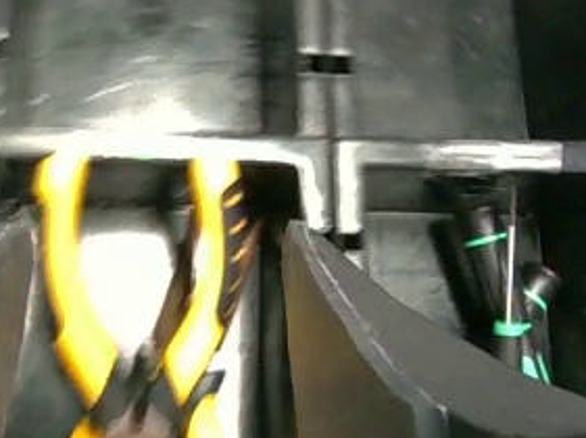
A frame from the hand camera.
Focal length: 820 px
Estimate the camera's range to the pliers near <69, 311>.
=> The depth is 25.4 cm.
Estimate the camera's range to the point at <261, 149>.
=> The depth is 26.4 cm.
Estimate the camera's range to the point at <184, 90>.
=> The depth is 35.1 cm.
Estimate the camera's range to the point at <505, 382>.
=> The depth is 8.5 cm.
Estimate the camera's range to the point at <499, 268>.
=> The depth is 32.3 cm.
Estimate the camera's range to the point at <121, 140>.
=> The depth is 25.6 cm.
